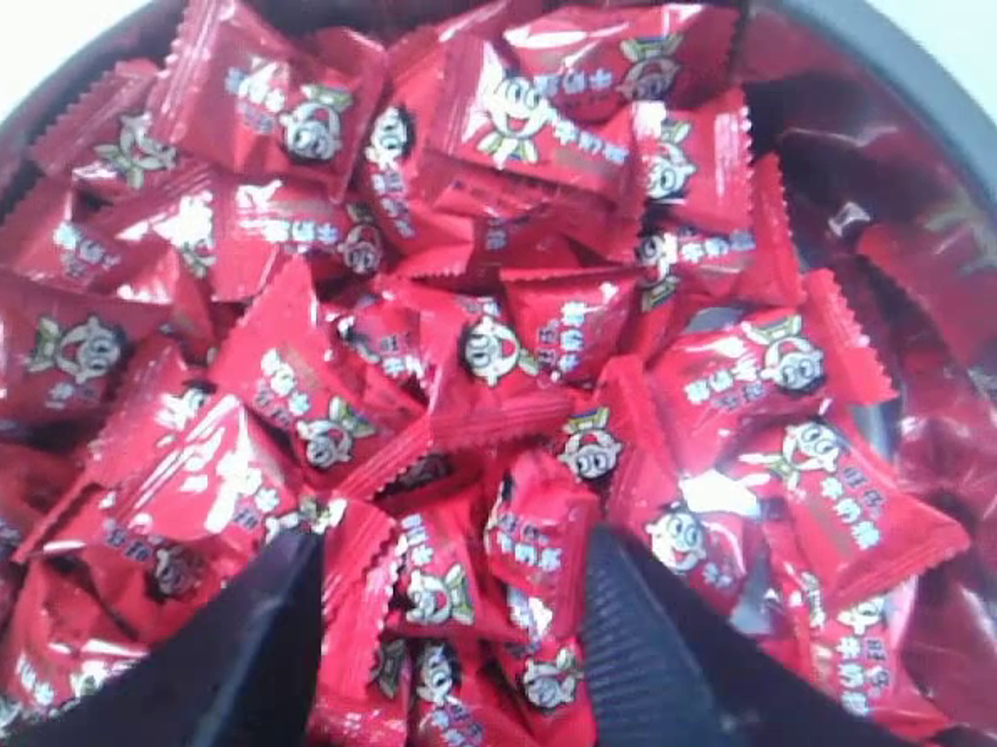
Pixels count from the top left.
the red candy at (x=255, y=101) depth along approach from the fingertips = 6.0 cm.
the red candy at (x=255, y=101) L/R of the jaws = Left.
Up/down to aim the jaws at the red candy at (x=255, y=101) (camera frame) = Up.
